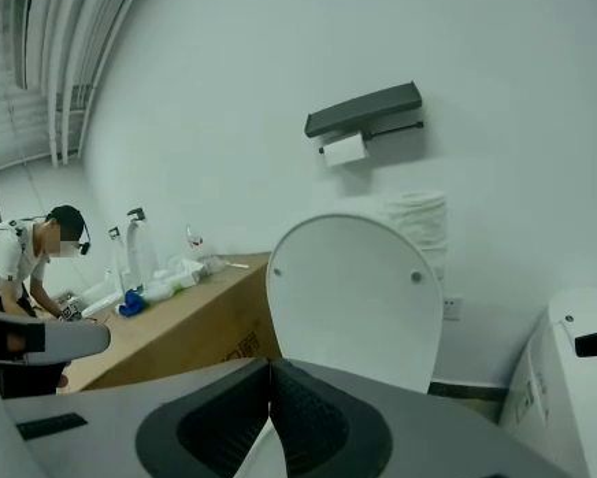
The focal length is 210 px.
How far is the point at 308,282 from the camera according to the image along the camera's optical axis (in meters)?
0.415

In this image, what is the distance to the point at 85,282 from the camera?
7.501 ft

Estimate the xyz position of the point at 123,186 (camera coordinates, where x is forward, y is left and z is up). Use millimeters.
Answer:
(1476, 1550, 509)

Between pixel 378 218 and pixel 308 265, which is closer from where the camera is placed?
pixel 378 218

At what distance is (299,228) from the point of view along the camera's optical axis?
402 mm

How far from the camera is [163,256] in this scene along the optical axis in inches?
58.09

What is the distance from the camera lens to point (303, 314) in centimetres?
44.1

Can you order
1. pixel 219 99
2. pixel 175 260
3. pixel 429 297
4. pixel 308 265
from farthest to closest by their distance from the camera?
pixel 175 260 > pixel 219 99 > pixel 308 265 > pixel 429 297

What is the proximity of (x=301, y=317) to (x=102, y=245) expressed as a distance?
3882 mm

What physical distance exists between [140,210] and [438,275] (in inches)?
75.10

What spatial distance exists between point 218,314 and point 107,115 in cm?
210.9

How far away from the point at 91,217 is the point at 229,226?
11.303ft

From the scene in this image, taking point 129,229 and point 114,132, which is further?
point 114,132

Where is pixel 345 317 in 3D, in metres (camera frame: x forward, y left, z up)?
(0.385, -0.094, -0.150)

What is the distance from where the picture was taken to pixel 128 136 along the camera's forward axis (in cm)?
116.1

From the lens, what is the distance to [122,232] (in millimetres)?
1949

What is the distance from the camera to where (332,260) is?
1.237 feet

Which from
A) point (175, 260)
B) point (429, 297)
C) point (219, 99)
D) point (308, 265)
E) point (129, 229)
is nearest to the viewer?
point (429, 297)

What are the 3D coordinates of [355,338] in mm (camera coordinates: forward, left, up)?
(383, -117, -196)

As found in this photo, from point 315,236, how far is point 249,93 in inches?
23.47

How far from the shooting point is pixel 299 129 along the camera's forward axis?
615 millimetres

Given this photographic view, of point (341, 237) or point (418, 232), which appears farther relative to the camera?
point (341, 237)

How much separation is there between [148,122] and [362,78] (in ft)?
3.944
